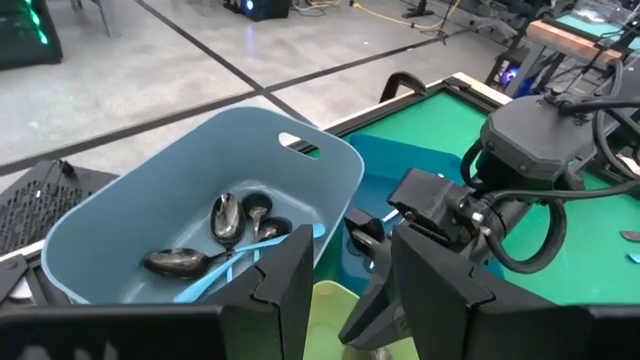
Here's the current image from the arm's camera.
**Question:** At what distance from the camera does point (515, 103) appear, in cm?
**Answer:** It's roughly 21.9cm from the lens.

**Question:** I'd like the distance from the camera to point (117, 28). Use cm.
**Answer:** Roughly 230.2cm from the viewpoint.

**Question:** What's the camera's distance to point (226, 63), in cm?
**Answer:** Close to 232.2cm.

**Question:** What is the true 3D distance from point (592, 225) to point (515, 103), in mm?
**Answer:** About 497mm.

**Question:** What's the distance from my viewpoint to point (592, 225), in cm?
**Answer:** It's roughly 56.0cm from the lens.

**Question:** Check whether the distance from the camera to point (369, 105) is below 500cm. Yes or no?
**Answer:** Yes

